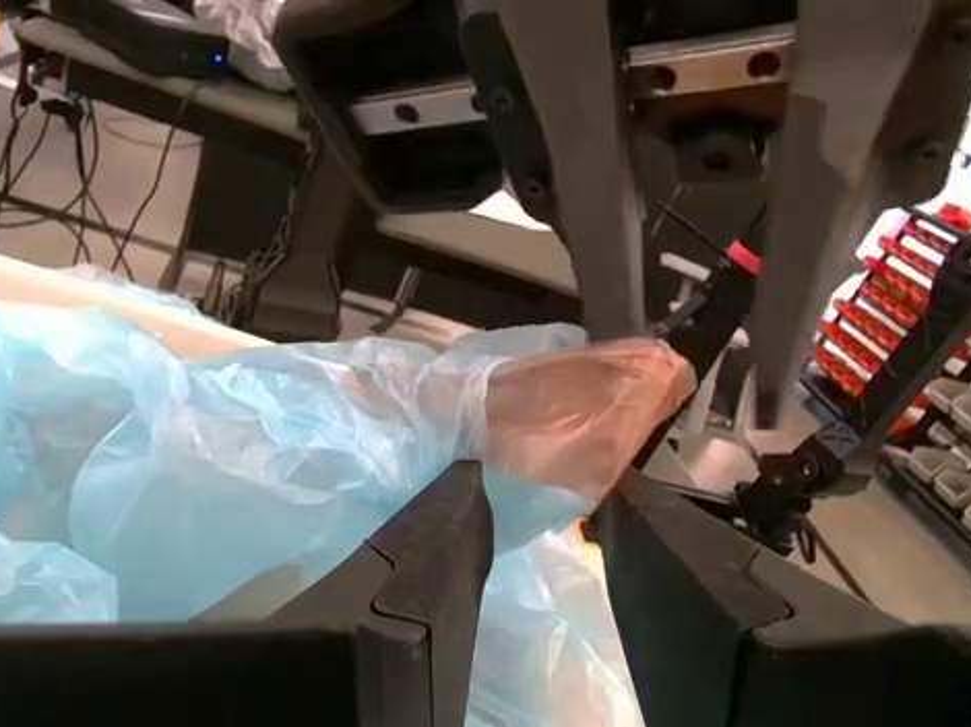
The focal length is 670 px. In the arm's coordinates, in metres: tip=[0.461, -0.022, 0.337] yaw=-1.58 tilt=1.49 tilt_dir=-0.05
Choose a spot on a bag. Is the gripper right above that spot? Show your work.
Bag: pixel (536, 422)
Going straight down, the gripper lands at: (552, 495)
Gap right in the image ≈ -0.007 m
Gap up in the image ≈ 0.001 m
Image right, in the arm's axes = (cos(yaw), sin(yaw)) = (cos(-1.58), sin(-1.58)) = (-0.009, -1.000)
Image up, in the arm's axes = (-sin(yaw), cos(yaw)) = (1.000, -0.009)
Move = gap right × image right + gap up × image up = -0.007 × (-0.009, -1.000) + 0.001 × (1.000, -0.009) = (0.001, 0.007) m
New position = tip + move = (0.461, -0.022) + (0.001, 0.007) = (0.462, -0.015) m
Length of the move = √(0.001² + 0.007²) = 0.007 m
Lined up (within 0.02 m)? 0.007 < 0.02, so yes
